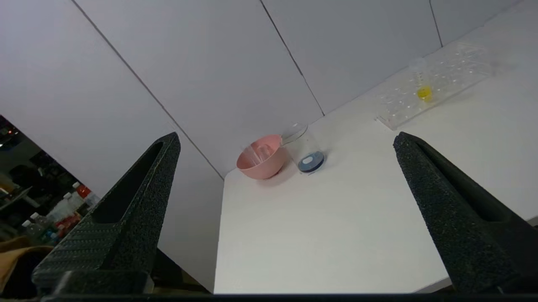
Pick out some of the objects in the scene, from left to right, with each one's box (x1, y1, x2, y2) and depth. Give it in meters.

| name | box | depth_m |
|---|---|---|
| plastic bottle | [50, 198, 75, 222] | 1.553 |
| plastic bottle | [63, 192, 84, 211] | 1.536 |
| plastic bottle | [72, 182, 100, 208] | 1.485 |
| pink bowl | [236, 135, 287, 180] | 0.712 |
| clear plastic cup | [240, 144, 274, 167] | 0.817 |
| clear glass beaker | [282, 123, 325, 174] | 0.690 |
| plastic bottle | [409, 57, 433, 102] | 0.603 |

